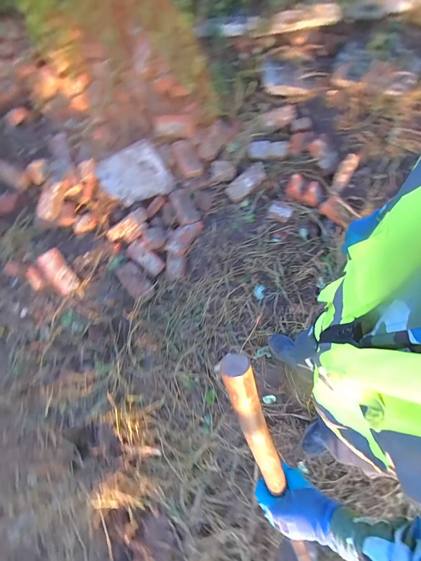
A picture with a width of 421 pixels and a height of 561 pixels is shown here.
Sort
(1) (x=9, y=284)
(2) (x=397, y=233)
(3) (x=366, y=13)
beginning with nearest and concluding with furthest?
1. (2) (x=397, y=233)
2. (1) (x=9, y=284)
3. (3) (x=366, y=13)

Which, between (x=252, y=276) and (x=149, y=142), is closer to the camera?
(x=252, y=276)

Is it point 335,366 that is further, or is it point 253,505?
point 253,505

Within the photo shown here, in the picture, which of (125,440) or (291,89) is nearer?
(125,440)

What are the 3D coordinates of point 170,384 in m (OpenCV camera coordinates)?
(-0.191, 0.496, 1.332)

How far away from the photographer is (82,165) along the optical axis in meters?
1.624

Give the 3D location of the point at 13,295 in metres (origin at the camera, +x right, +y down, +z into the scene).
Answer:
(-1.030, 0.079, 1.463)

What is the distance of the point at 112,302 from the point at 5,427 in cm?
75.1

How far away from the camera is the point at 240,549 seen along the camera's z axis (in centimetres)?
113.1

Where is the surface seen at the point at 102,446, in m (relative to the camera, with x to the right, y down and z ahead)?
(-0.489, 0.755, 1.270)

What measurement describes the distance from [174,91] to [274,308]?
147.1cm

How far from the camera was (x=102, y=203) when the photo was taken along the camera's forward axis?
1677 mm

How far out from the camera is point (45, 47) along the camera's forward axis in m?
1.647

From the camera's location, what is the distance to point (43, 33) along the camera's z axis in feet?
5.105

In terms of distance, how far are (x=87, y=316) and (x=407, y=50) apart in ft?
8.150

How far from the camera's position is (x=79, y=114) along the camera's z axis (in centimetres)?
188.6

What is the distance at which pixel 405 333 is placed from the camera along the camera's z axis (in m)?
0.240

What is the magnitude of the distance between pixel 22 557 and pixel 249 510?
1012mm

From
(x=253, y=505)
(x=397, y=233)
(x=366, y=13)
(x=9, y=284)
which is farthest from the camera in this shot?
(x=366, y=13)

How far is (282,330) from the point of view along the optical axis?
52.20 inches

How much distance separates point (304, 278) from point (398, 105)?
1178mm

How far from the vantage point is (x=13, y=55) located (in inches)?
69.70

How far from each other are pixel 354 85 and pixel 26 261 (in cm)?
222.3
